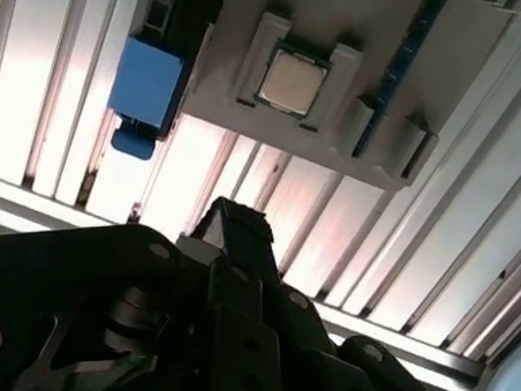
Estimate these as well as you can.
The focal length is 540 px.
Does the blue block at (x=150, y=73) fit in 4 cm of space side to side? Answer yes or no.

yes

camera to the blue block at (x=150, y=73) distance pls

Depth: 18.7 cm.

